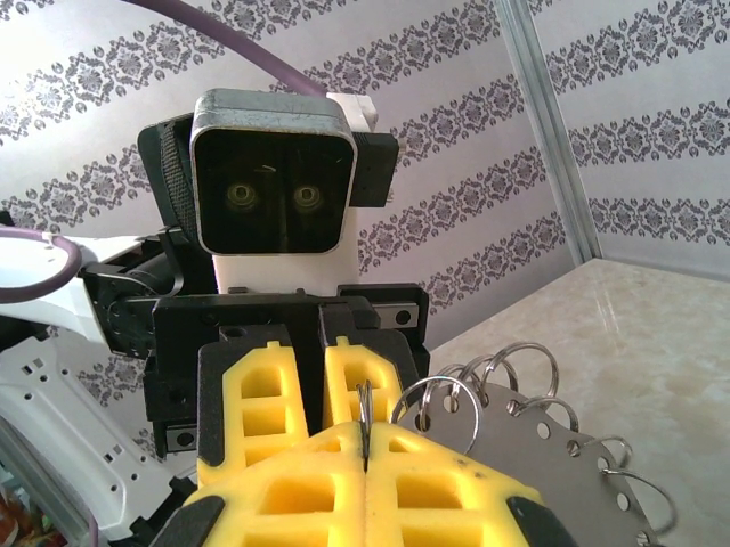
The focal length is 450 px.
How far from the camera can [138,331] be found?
245mm

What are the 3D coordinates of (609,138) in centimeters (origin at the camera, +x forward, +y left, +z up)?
(72.4, -39.7, 22.8)

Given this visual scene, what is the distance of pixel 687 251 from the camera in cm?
68.7

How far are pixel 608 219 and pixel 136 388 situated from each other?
34.10 inches

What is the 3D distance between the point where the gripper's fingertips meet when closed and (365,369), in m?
0.039

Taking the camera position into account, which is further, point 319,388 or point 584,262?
point 584,262

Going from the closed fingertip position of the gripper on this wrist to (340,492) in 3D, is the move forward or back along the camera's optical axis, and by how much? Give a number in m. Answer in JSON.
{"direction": "back", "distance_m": 0.027}

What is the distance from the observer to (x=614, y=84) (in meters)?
0.671

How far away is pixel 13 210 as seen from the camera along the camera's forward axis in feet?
2.076

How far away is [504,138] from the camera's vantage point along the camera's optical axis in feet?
2.661

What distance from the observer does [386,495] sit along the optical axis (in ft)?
0.212

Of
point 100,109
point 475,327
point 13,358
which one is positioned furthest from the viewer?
point 475,327

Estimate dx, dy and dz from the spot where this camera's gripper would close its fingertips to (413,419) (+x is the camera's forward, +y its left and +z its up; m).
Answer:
(0.025, -0.012, -0.002)

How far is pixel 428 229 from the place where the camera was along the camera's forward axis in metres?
0.806

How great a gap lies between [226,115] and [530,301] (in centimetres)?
76.0

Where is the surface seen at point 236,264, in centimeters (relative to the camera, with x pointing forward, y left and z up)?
(16.2, 4.7, 0.5)

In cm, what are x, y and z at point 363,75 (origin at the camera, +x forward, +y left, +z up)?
(72.7, 0.3, 32.9)

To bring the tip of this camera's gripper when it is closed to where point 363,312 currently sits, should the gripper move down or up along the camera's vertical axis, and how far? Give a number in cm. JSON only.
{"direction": "up", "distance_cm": 2.4}

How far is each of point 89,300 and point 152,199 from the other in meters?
0.471

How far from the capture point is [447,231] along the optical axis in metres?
0.816

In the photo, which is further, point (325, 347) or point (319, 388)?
point (319, 388)

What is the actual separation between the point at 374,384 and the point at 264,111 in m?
0.082

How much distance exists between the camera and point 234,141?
0.120 m

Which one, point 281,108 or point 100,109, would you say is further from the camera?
point 100,109

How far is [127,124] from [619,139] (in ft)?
2.478

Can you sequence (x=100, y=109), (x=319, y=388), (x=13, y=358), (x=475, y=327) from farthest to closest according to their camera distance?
(x=475, y=327) → (x=100, y=109) → (x=13, y=358) → (x=319, y=388)

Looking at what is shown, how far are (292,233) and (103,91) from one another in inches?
25.75
